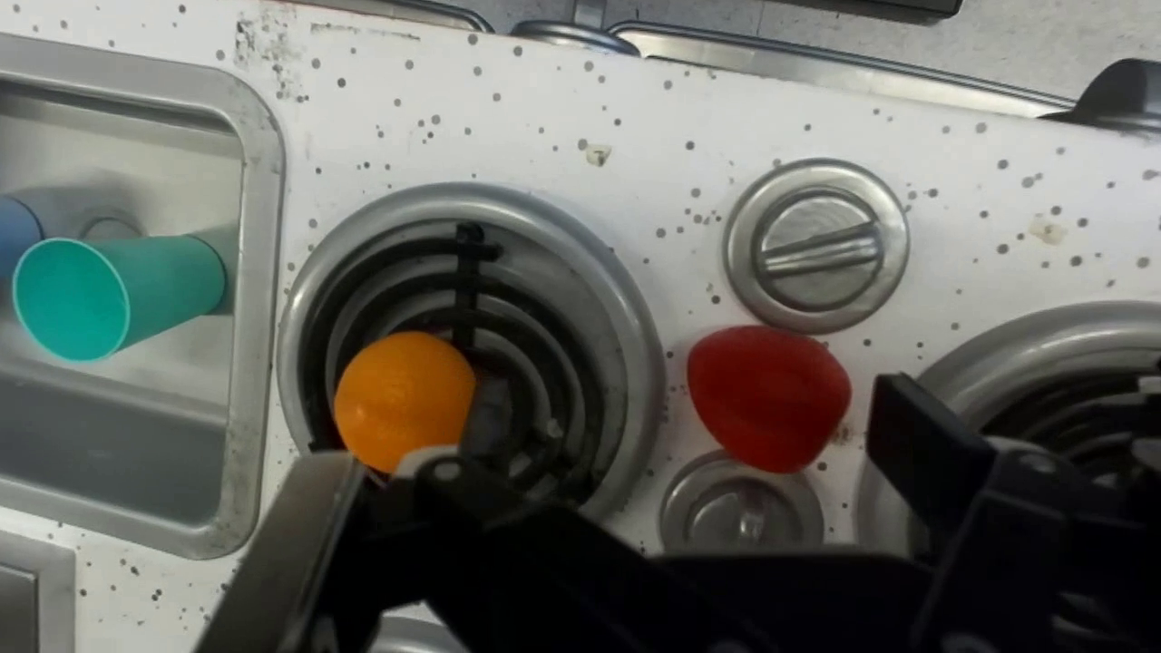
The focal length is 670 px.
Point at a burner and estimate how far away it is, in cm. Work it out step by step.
Position in the image: (461, 261)
Opposite edges: (291, 292), (663, 379)
Apparent size = √((663 - 291)² + (379 - 292)²) = 382 px
True size ≈ 13.7 cm
Distance from the camera = focal length × true size / apparent size = 670 × 13.7 / 382 = 24.0 cm
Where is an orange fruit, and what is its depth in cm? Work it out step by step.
Position in the image: (404, 391)
Opposite edges: (337, 427), (471, 368)
Apparent size = √((471 - 337)² + (427 - 368)²) = 146 px
True size ≈ 4.4 cm
Distance from the camera = focal length × true size / apparent size = 670 × 4.4 / 146 = 20.2 cm
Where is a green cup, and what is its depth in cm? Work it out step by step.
Position in the image: (106, 291)
Opposite edges: (118, 240), (120, 349)
Apparent size = √((120 - 118)² + (349 - 240)²) = 109 px
True size ≈ 4.4 cm
Distance from the camera = focal length × true size / apparent size = 670 × 4.4 / 109 = 27.0 cm
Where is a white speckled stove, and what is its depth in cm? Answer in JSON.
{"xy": [413, 105], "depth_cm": 22.8}
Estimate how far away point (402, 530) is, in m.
0.102
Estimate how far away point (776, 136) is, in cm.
20.9
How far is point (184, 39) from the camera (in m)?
0.234
